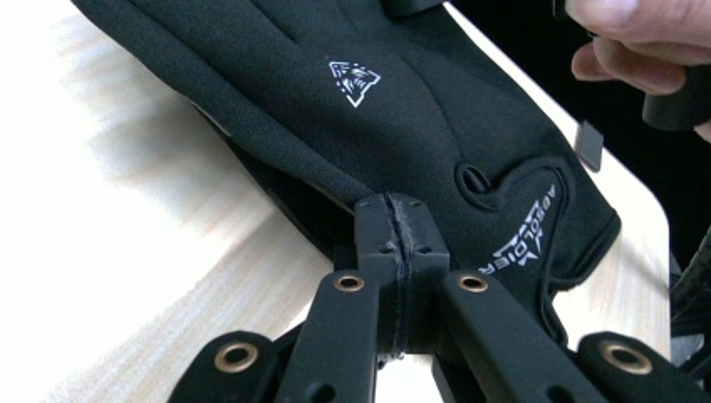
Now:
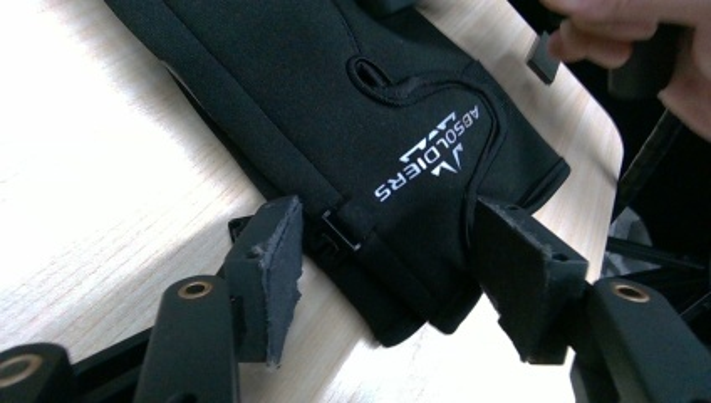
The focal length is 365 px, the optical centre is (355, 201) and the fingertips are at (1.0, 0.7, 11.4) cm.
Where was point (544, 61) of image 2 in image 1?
[589, 150]
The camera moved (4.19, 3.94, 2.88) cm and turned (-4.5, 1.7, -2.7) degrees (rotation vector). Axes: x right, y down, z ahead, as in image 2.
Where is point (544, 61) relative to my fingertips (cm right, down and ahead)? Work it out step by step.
In image 1: (589, 150)
Lens distortion: small
With the camera's turn undone = (589, 150) rotated by (4.5, -1.7, 2.7) degrees = (580, 132)
Parallax in y = 132 - 61 = 71 px
Pixels from centre = 132 - 201 = -69 px
Depth = (focal length * move down - pixels from centre * move ahead) / parallax = (365 * 3.94 - (-69) * 2.88) / 71 = (1438.1 - (-198.72)) / 71 = 1636.82 / 71 = 23.1 cm
Right of the camera = (x - centre x) * depth / focal length = (544 - 355) * 23.1 / 365 = 12.0 cm
Down from the camera = (y - centre y) * depth / focal length = (61 - 201) * 23.1 / 365 = -8.9 cm
Offset = (right, down, depth) - fingertips = (12.0, -8.9, 23.1) - (1.0, 0.7, 11.4) = (11.0, -9.6, 11.7) cm
Between the fingers? no
